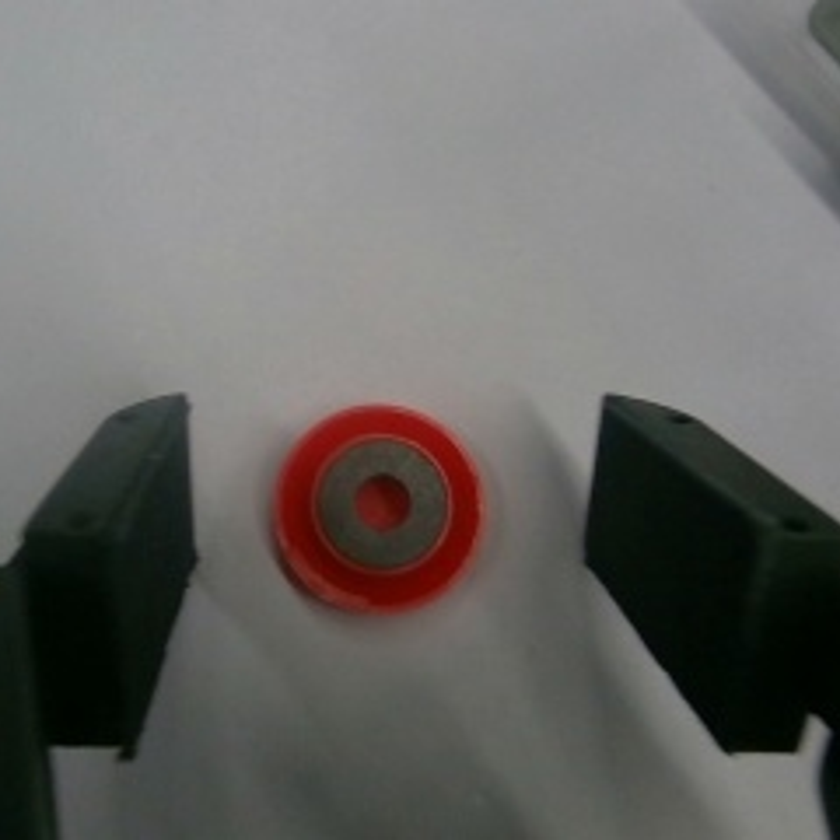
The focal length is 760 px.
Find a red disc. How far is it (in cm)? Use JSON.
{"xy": [362, 586], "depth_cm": 10.3}
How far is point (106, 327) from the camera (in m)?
0.122
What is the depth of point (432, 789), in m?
0.103
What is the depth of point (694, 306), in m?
0.121
